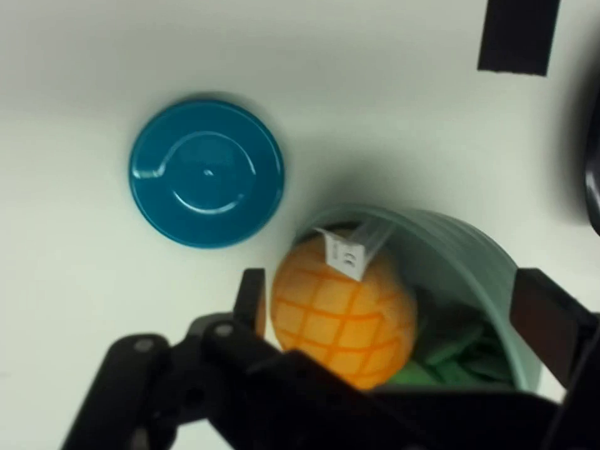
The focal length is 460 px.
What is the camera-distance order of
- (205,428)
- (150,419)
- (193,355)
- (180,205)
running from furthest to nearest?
(205,428)
(180,205)
(193,355)
(150,419)

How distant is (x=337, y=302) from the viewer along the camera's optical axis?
8.96 inches

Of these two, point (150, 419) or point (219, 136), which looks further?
point (219, 136)

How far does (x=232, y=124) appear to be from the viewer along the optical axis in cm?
28.2

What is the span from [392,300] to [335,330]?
34 mm

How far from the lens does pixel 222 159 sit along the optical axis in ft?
0.951

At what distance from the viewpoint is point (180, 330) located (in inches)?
12.89

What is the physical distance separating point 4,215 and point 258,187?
166mm

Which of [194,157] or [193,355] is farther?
[194,157]

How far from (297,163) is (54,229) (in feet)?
0.544

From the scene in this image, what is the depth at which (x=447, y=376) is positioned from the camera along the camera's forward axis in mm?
247

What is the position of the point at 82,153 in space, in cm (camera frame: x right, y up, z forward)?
(-13.9, 4.6, 29.2)

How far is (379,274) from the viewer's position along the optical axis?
0.236 metres

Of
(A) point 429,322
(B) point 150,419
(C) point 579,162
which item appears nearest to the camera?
(B) point 150,419

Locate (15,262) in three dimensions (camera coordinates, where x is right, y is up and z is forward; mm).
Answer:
(-189, -25, 305)

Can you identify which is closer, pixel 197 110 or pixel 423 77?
pixel 197 110

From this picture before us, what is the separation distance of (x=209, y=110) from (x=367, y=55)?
107 millimetres

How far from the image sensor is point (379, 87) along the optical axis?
0.980 ft

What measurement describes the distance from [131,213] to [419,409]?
257 mm

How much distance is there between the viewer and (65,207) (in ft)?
0.981

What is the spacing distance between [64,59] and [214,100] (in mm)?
94

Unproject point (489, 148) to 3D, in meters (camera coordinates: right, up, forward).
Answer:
(0.130, 0.053, 0.316)

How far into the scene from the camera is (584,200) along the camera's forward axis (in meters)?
0.332
